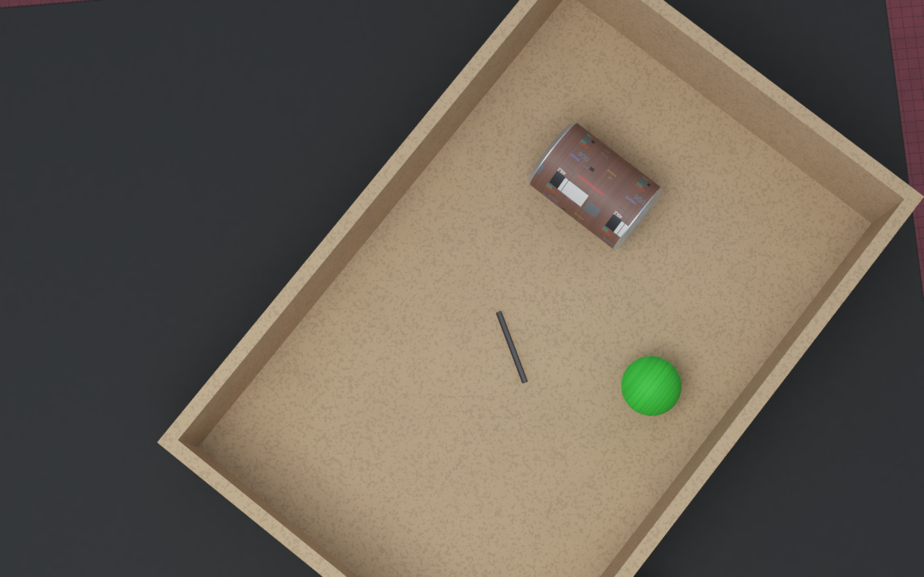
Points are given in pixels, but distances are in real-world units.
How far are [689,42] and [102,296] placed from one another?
1.999 ft

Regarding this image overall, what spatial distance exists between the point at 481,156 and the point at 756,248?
282mm

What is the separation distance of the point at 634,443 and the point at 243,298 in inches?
15.80

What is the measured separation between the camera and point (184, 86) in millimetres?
1612

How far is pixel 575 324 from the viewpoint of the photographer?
1576 millimetres

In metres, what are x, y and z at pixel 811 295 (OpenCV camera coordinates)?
(0.338, 0.007, 1.581)

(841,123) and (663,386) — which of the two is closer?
(663,386)

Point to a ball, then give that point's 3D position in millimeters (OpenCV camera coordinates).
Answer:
(651, 386), at (175, 90, 1511)

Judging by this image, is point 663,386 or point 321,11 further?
point 321,11

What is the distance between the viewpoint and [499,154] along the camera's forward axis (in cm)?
160.0

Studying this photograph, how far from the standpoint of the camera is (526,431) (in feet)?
5.118

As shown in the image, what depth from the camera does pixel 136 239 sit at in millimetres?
1589

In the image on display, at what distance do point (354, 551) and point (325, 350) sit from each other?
0.193 m

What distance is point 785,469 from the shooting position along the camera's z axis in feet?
5.114

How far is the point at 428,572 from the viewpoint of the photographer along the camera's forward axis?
1.540 meters

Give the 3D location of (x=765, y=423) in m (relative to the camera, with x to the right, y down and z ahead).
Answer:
(0.291, 0.130, 1.565)

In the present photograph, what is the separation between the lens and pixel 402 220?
1.590 meters
